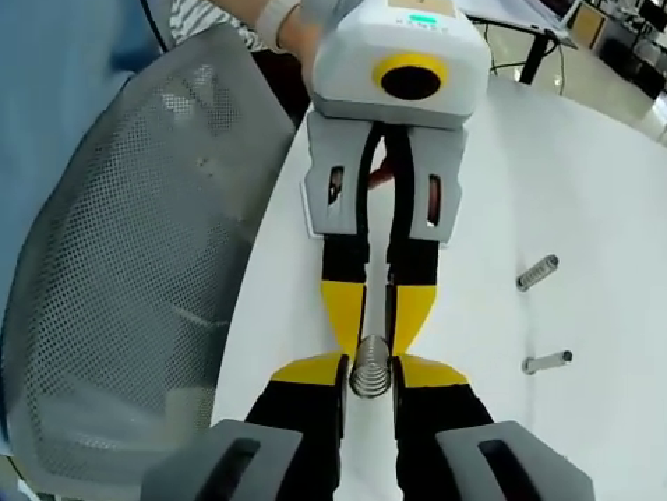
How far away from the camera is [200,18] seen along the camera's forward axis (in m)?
0.65

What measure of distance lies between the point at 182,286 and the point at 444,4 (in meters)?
0.28

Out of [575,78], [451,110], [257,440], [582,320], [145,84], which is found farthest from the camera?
[575,78]

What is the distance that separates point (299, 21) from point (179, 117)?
0.483 ft

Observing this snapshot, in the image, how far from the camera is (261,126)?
315mm

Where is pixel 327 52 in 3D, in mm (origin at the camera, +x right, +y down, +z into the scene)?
(-4, -75, 95)

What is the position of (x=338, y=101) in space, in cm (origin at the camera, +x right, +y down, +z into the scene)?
(0.1, -6.5, 11.9)

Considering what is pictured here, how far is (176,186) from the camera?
0.24m

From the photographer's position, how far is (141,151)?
20.2 cm

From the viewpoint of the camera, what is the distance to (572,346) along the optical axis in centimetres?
21.3

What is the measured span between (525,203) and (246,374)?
34.3 centimetres

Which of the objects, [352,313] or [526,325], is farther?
[526,325]

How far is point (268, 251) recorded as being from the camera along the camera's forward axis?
0.915 feet

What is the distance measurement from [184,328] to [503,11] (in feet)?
1.95

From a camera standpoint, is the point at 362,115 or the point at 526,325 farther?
the point at 526,325

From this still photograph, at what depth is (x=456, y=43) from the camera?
74mm

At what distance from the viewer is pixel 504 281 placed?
0.825 ft

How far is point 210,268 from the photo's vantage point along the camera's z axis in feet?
0.92

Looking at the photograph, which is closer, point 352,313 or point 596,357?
point 352,313

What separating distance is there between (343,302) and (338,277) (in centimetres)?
1.2

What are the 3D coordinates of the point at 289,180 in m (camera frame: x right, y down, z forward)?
(-0.049, -0.076, 0.318)

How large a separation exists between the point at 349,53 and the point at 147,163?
0.21 m

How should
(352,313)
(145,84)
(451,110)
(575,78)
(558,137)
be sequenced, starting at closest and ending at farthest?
(451,110), (352,313), (145,84), (558,137), (575,78)
